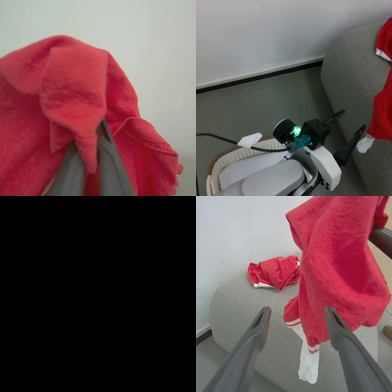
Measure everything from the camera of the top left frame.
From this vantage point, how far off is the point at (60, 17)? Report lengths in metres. 0.488 metres or so.
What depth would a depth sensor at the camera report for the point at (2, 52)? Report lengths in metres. It's about 0.507 metres away.
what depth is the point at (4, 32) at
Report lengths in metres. Looks like 0.492 metres.
